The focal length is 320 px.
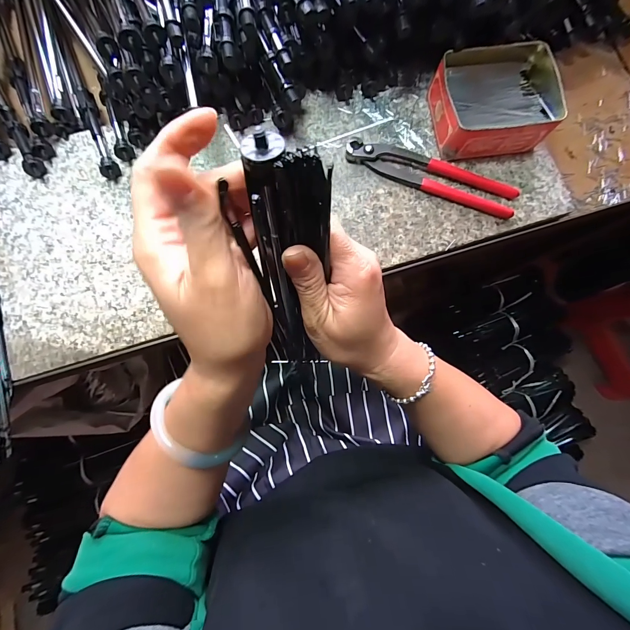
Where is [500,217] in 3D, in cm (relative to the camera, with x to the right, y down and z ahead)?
(20.9, -11.0, 35.7)

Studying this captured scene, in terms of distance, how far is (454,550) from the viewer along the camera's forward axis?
0.20m

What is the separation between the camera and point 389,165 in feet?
1.18

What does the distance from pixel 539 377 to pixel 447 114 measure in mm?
993

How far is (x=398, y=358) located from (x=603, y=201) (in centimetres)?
37.4

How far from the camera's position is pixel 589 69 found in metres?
0.42

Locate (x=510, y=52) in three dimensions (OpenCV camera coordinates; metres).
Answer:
(0.211, -0.283, 0.340)

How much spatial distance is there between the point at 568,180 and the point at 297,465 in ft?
1.58

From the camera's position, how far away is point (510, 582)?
17.7 cm

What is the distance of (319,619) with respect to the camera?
17.9cm

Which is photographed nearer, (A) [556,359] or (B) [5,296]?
(B) [5,296]

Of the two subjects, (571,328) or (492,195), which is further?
(571,328)

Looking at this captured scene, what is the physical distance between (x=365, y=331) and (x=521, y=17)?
14.48 inches

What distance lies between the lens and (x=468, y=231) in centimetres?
35.3

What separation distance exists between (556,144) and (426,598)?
0.51 meters

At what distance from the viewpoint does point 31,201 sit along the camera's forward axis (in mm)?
346

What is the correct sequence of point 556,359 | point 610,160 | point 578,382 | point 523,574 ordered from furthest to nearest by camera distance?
point 578,382 > point 556,359 > point 610,160 > point 523,574

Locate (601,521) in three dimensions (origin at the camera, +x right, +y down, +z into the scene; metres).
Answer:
(0.191, 0.137, 0.210)

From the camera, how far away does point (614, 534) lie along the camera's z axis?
0.643 feet

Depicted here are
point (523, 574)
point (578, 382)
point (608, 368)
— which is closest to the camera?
point (523, 574)

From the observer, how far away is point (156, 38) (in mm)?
286

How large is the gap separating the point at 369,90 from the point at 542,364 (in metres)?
1.00
